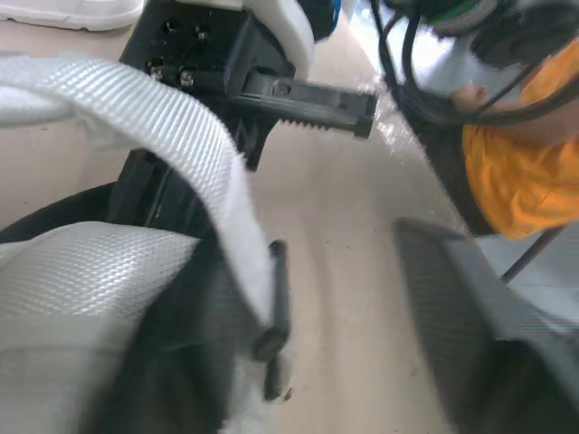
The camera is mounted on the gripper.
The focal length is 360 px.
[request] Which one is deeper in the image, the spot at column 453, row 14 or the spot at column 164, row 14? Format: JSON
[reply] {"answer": "spot at column 453, row 14"}
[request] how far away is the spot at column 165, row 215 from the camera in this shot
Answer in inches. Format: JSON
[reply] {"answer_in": 4.1}
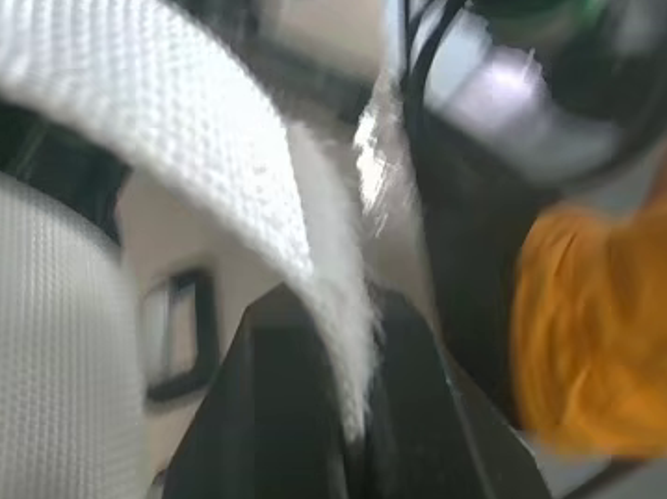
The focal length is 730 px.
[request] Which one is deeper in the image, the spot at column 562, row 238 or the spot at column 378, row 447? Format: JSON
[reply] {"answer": "spot at column 562, row 238"}
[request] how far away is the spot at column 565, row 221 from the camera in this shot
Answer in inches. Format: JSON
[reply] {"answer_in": 38.0}
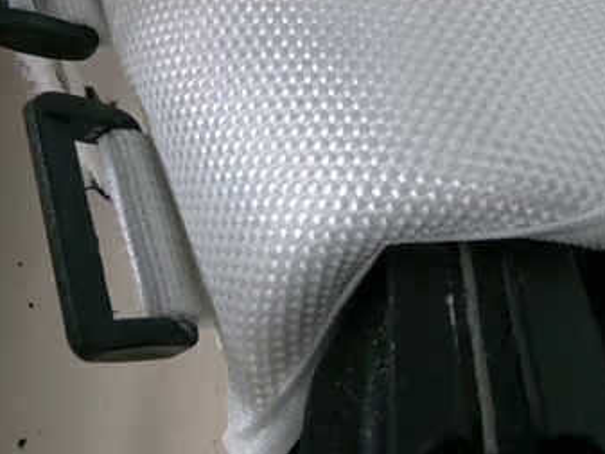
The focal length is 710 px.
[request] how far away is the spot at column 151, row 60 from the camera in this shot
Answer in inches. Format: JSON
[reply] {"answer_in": 3.5}
